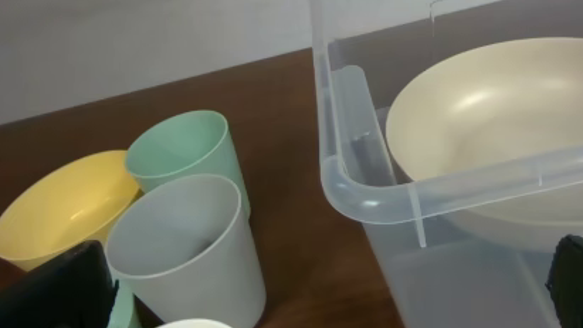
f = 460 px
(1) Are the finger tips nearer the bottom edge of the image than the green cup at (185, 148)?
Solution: yes
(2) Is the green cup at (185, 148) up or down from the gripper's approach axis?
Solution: down
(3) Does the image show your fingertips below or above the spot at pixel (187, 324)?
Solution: above
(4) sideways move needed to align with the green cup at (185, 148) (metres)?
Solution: 0.119 metres left
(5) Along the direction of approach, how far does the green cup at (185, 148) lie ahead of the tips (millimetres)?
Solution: 237 millimetres
